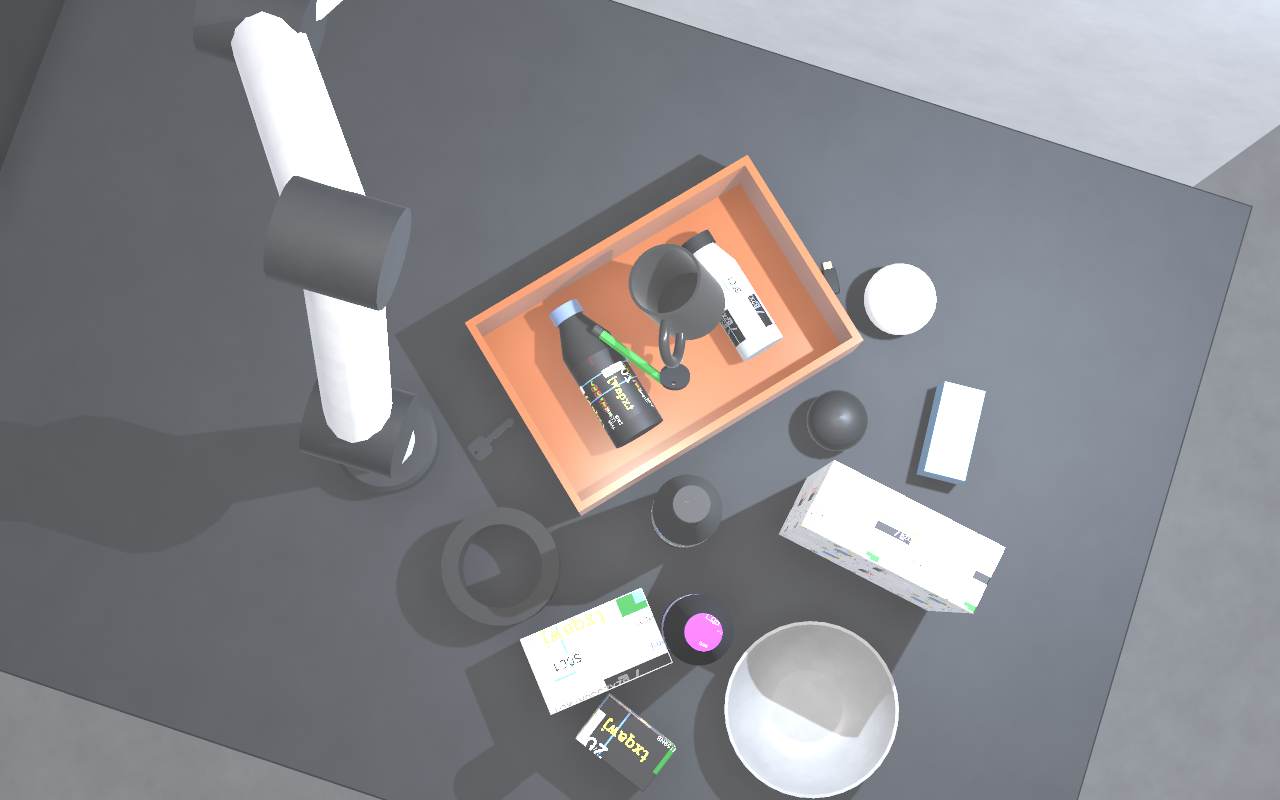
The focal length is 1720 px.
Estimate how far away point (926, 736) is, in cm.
159.1
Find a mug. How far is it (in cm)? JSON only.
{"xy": [669, 290], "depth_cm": 159.7}
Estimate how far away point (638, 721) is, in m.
1.538
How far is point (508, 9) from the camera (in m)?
1.665
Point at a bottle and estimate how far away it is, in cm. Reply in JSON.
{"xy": [739, 299], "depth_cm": 158.8}
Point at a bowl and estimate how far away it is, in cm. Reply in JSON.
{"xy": [811, 709], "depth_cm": 158.9}
